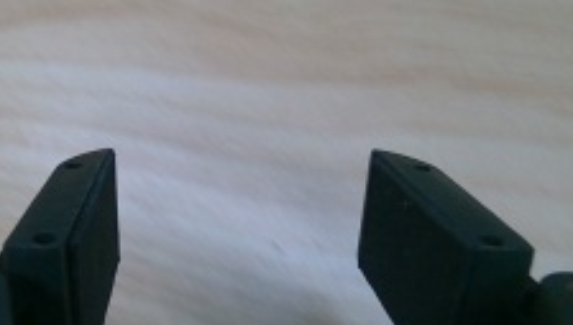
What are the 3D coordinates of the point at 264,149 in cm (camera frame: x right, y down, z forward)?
(-0.6, -0.3, 14.6)

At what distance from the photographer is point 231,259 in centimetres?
13.0

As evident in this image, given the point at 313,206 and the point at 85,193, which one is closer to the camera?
the point at 85,193

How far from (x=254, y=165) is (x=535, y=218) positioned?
0.07 m

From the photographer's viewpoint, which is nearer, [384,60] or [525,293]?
[525,293]

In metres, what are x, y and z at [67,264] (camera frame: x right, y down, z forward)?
(-0.029, 0.013, 0.069)

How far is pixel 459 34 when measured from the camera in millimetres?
171

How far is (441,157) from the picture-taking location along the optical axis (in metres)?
0.15

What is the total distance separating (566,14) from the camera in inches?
7.03

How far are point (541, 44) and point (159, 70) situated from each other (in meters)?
0.11

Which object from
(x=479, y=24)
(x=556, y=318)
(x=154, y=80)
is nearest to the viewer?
(x=556, y=318)

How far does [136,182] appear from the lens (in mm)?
137

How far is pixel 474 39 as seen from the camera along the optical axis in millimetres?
171

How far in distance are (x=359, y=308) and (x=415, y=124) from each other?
0.174 ft

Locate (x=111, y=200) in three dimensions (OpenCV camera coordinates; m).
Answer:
(-0.031, 0.007, 0.096)

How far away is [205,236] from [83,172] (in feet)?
0.15

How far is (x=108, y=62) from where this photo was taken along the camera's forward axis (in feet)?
0.51

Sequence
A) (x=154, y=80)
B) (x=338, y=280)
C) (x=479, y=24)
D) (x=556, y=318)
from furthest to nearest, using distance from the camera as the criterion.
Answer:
1. (x=479, y=24)
2. (x=154, y=80)
3. (x=338, y=280)
4. (x=556, y=318)

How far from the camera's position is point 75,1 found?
0.17 m

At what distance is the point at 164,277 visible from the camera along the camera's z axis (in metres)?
0.13

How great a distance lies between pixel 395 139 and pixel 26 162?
9.6cm

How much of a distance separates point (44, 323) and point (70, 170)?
0.102 feet

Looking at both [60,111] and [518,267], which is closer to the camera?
[518,267]
